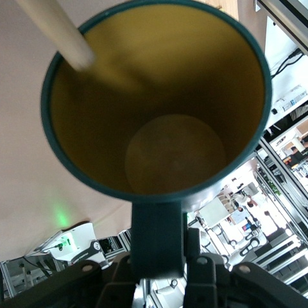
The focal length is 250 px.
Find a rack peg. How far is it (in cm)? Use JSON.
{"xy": [58, 33], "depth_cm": 8.6}
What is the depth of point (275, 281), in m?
0.101
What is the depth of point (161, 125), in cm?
17.8
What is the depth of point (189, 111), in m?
0.172
